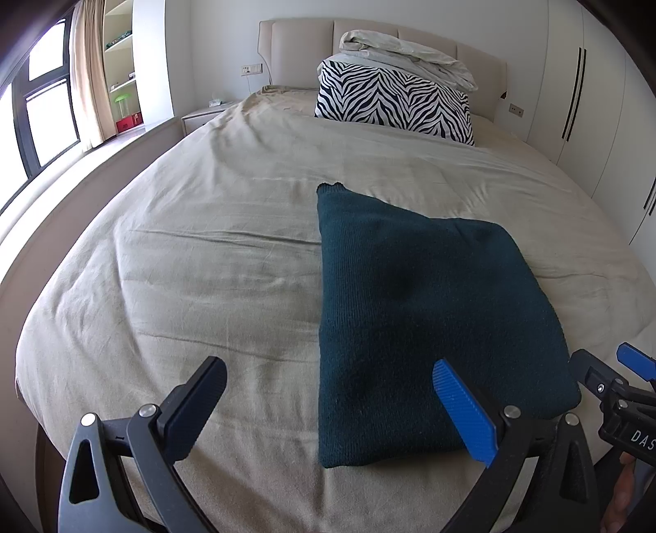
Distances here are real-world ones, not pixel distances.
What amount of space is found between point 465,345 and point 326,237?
6.04 inches

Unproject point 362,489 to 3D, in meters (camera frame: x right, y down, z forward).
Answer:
(0.023, 0.135, 0.123)

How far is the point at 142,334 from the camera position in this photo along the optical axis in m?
0.185

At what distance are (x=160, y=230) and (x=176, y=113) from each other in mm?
1746

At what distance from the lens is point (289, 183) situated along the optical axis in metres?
0.354

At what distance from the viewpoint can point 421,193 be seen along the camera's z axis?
1.198 feet

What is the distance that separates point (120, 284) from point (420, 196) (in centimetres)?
43.3

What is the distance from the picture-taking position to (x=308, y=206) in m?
0.314

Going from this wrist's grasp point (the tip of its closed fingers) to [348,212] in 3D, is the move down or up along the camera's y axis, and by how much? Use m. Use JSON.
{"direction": "up", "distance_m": 0.108}

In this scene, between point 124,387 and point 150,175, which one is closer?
point 124,387

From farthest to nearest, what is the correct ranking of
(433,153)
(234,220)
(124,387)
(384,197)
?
(433,153) > (384,197) > (234,220) > (124,387)

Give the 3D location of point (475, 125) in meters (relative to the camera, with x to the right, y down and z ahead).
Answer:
(0.775, -0.831, 0.958)

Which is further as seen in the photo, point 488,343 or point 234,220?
point 234,220

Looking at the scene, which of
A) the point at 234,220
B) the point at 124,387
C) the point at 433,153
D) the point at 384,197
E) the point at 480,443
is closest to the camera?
the point at 480,443

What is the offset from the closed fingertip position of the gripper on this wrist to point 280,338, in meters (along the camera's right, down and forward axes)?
(-0.038, 0.009, 0.064)

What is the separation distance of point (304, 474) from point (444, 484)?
0.324 feet

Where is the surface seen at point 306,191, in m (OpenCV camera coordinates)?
(-0.031, -0.131, 0.340)

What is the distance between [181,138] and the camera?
136.4 centimetres

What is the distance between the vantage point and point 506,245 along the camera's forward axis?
233 millimetres

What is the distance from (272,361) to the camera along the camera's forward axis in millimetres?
183

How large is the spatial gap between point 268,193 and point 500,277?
307 mm

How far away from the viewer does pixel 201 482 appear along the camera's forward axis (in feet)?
0.373

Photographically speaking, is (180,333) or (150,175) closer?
(180,333)

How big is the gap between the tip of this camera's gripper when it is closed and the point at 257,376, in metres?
0.076

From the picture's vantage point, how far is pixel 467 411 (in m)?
0.074

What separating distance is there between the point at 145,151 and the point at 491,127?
2077 millimetres

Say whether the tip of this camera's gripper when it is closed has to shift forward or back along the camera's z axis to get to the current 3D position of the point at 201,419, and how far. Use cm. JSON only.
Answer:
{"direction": "back", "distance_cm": 5.3}
